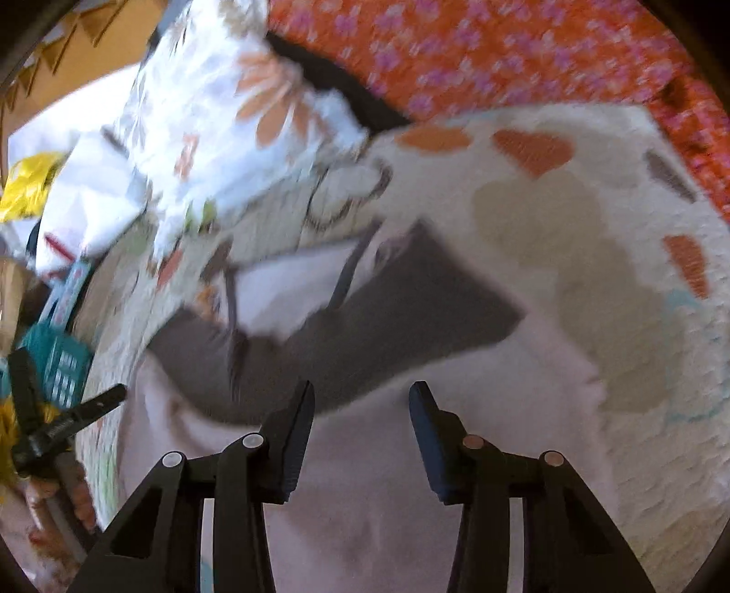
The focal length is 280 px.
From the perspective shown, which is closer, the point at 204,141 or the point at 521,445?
the point at 521,445

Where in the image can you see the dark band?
(388, 319)

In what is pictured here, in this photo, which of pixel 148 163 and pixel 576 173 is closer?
pixel 576 173

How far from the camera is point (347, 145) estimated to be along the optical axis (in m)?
0.31

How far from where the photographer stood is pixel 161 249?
42.2 cm

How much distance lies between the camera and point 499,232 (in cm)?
18.1

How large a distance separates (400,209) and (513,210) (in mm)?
96

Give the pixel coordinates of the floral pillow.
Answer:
(219, 114)

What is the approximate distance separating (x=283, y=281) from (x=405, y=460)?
17.8 centimetres

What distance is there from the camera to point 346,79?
0.930 feet

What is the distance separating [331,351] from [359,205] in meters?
0.15

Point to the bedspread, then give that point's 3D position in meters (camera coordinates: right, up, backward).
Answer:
(593,219), at (0.176, 0.072, -0.149)

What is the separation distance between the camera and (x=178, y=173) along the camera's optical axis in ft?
1.08

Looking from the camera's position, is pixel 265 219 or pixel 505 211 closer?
pixel 505 211

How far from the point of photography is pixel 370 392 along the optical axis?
0.15 m

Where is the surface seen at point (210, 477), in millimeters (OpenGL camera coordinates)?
(-44, -47, -63)

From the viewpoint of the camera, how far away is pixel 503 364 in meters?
0.14

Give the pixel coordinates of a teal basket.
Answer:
[59, 365]

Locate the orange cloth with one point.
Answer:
(502, 49)

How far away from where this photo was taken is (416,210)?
0.22 m

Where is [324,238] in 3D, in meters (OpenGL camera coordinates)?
(-0.033, 0.070, -0.252)

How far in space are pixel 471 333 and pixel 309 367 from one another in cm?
9.9
